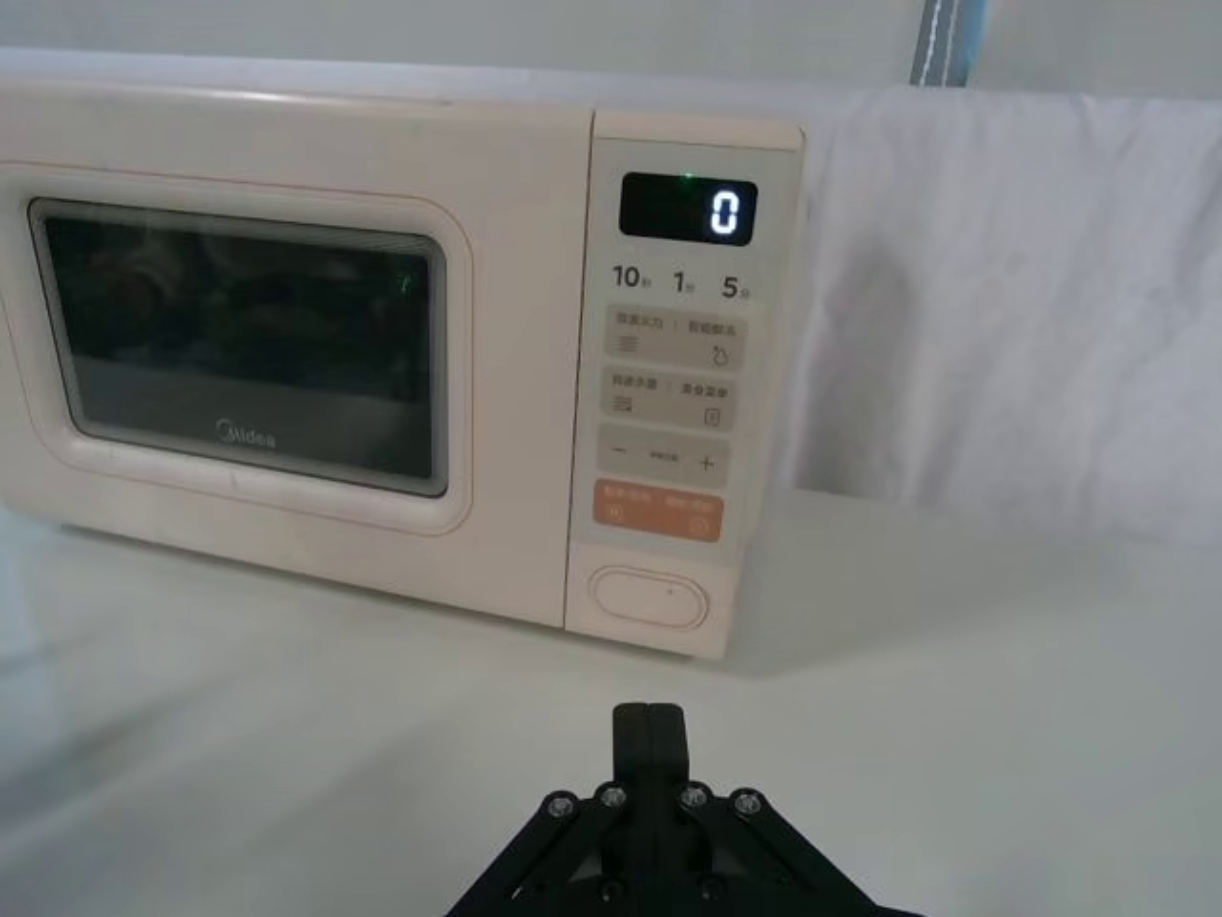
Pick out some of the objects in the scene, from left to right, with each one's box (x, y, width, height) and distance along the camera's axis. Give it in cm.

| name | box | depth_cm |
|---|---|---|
| white microwave oven | [0, 52, 806, 605] | 33.3 |
| white cloth curtain | [783, 90, 439, 454] | 59.2 |

